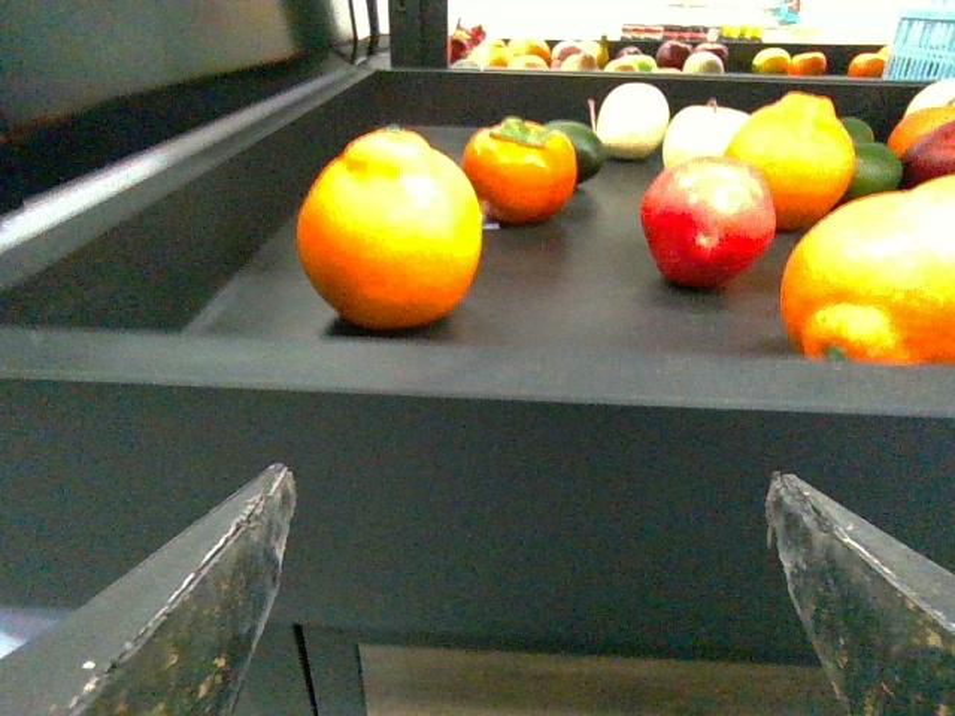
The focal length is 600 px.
Input: In gripper-forward terms, how far away is the orange fruit at pixel 390,217 from the tips?
Output: roughly 17.1 centimetres
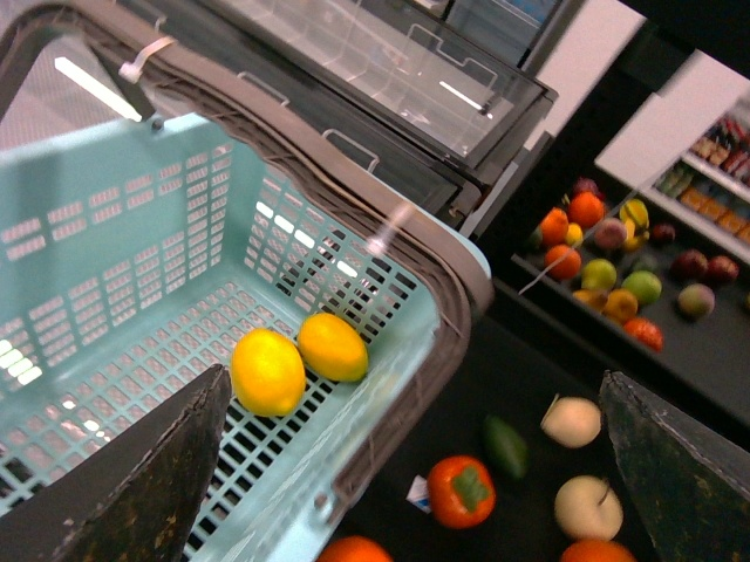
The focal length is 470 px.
Input: In gripper-forward terms, how far away is the yellow fruit at pixel 332,348 from the tips?
Output: roughly 30.0 centimetres
